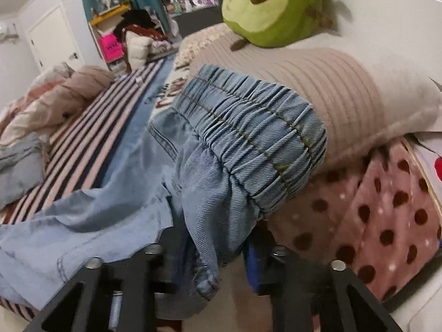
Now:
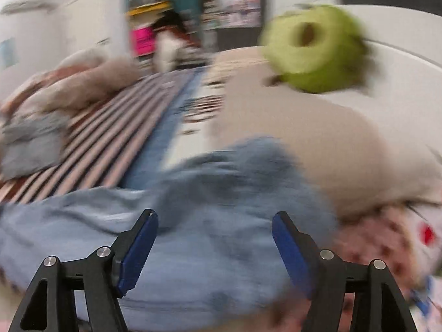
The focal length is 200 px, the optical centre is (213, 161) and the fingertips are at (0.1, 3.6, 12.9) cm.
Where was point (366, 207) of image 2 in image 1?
[369, 148]
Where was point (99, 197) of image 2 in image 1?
[73, 201]
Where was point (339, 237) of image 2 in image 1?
[343, 189]
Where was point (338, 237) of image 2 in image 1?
[342, 189]
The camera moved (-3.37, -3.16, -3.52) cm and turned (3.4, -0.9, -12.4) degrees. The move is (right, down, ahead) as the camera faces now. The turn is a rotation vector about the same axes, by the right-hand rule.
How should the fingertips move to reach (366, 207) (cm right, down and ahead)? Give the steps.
Same point in image 1: (369, 148)
Lens distortion: too large to triangulate
Depth ~ 21.3 cm
Right of the camera ~ 21.6 cm
Down from the camera ~ 6.5 cm
Offset = (right, down, depth) - fingertips = (21.6, 6.5, 21.3) - (0.1, 3.6, 12.9) = (21.5, 2.9, 8.4) cm
Between the fingers? no
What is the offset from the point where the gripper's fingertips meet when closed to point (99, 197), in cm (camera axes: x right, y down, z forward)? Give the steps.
Same point in image 1: (73, 201)
Lens distortion: too large to triangulate
Depth ~ 29.3 cm
Right of the camera ~ -19.2 cm
Down from the camera ~ 6.2 cm
Offset = (right, down, depth) - fingertips = (-19.2, 6.2, 29.3) - (0.1, 3.6, 12.9) = (-19.3, 2.6, 16.4) cm
Between the fingers? no
